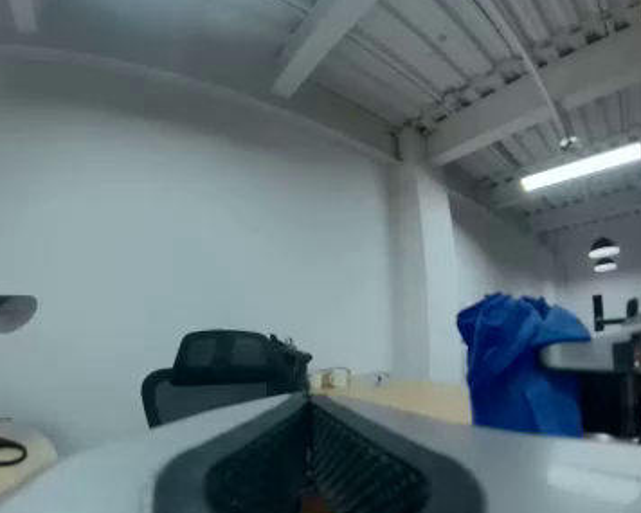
> In the actual world, point (71, 256) is how far from point (164, 342)? (Unit: m) Round it. Return JSON.
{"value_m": 0.6}
> How far off is point (472, 123) from point (314, 128)? (Unit: m) Round it. Return JSON.
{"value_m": 1.2}
> Point (242, 126) to point (393, 198), how far? (Unit: m) Round it. Return JSON.
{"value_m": 1.3}
> Depth reading at point (472, 123)? (Unit: m) Round it. Return JSON.
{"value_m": 1.8}
> In this image, is point (393, 198) over 1.3 meters away from the camera? Return JSON.
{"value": true}
> From this vantage point, how far off is point (314, 128)? (Unit: m) Round it. Return JSON.
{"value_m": 1.8}
> Checking: how far is point (242, 126) from my camera right now? (Unit: m) Round it. Return JSON.
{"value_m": 1.5}
> Check: point (71, 256) nearer than 0.5 meters to camera? Return JSON.
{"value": false}
